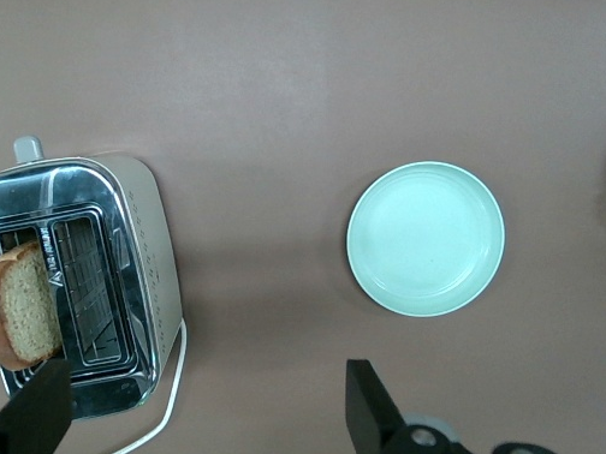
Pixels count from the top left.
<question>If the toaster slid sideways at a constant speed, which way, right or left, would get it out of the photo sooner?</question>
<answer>Left</answer>
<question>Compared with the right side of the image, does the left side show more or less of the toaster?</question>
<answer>More</answer>
